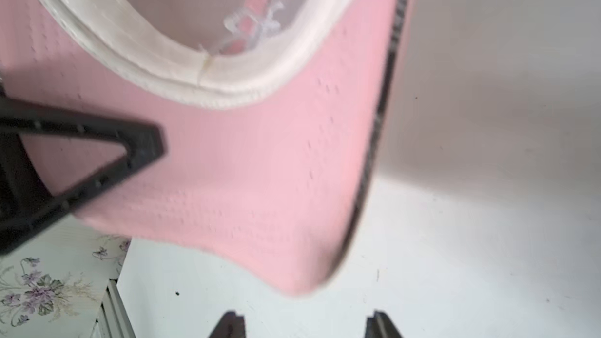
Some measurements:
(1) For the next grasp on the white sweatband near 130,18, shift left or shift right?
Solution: left
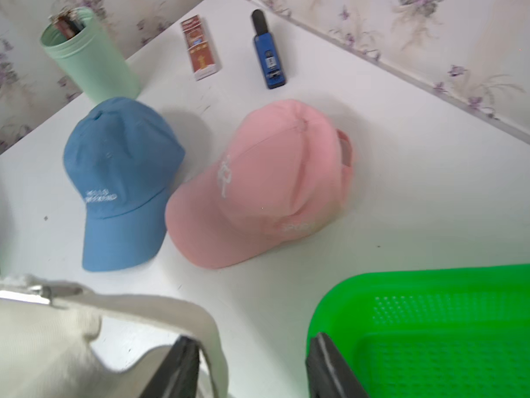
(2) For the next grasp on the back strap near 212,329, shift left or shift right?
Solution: left
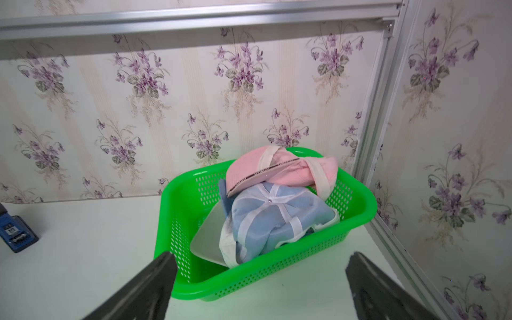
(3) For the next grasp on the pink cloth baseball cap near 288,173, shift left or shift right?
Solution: right
